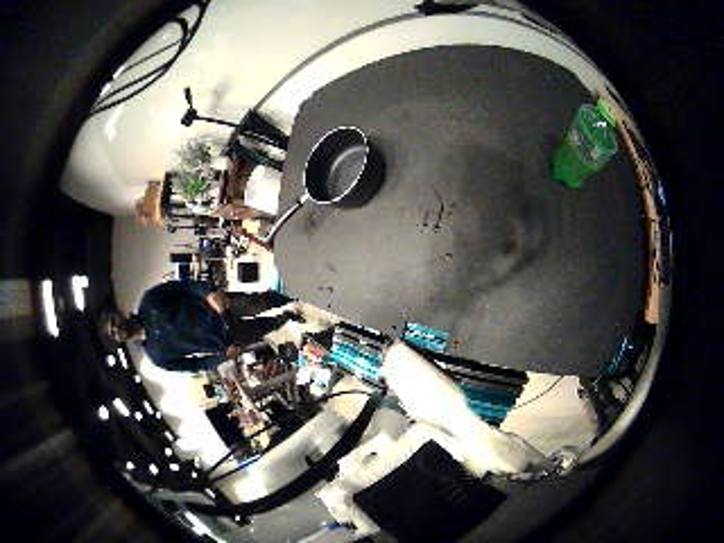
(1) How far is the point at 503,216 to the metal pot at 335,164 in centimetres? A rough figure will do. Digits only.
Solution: 45
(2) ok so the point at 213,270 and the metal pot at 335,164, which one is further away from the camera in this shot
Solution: point at 213,270
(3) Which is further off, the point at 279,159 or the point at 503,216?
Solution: point at 279,159
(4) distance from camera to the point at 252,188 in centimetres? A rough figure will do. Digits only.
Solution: 105
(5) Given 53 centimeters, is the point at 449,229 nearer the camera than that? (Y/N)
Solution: Y
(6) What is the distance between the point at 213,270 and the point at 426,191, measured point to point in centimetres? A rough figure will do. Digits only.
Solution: 634
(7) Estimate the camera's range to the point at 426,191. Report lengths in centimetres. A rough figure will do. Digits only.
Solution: 33
